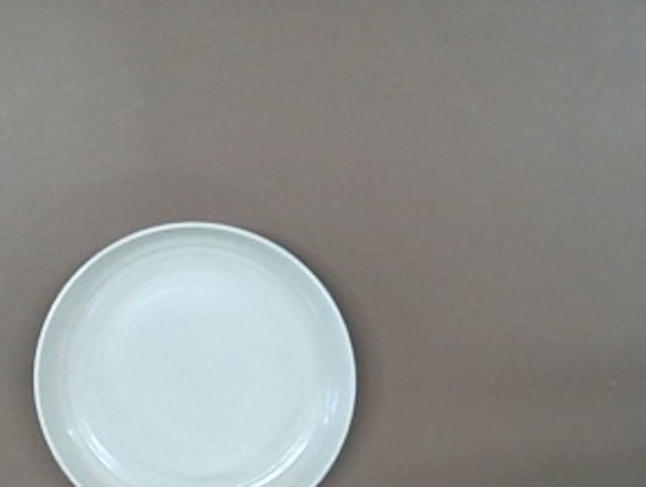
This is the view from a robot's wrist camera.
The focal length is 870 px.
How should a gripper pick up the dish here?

Grip it gently but firmly by the rim and keep it level, since it may be breakable.

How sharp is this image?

The image is slightly soft and grainy, but the main shapes are still clear.

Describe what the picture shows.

An empty, pale round plate with a raised rim sits on a plain brownish-grey surface, partly cut off by the bottom edge of the picture.

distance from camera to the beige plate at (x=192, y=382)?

Roughly 54.6 centimetres from the viewpoint.

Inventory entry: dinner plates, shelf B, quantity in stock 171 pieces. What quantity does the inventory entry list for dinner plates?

The entry lists 171 pieces.

